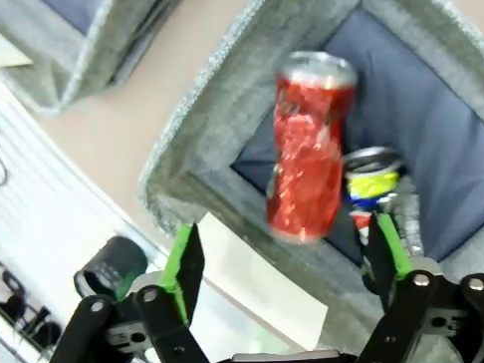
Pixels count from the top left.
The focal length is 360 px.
[request] I'd like to know the width of the red can located at (308, 147).
[reply] ~4.1 cm
[request] Give the depth of the black can located at (377, 188) relative to the camera.
[reply] ~25.2 cm
[request] Can you see whether the red can located at (308, 147) or the basket located at (215, 123) is farther from the camera?
[reply] the basket
